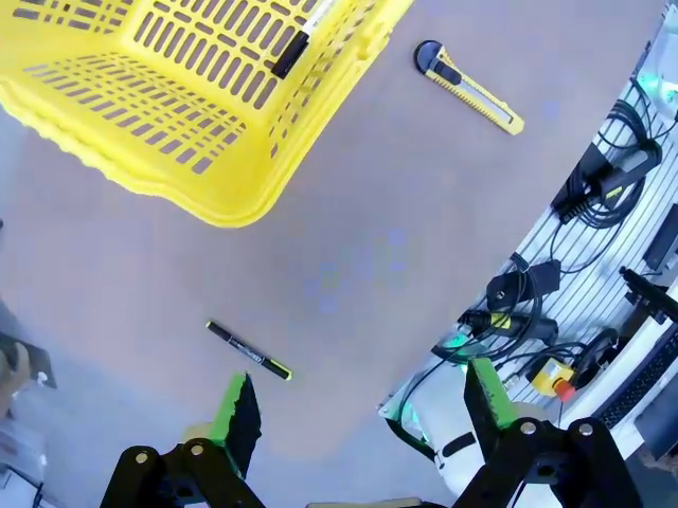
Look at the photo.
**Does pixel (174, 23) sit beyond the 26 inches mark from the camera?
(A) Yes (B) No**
(B) No

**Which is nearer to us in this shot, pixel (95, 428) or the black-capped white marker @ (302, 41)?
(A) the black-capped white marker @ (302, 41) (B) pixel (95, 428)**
(A) the black-capped white marker @ (302, 41)

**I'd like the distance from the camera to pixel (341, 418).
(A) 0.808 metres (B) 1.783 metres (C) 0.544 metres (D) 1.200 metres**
(C) 0.544 metres

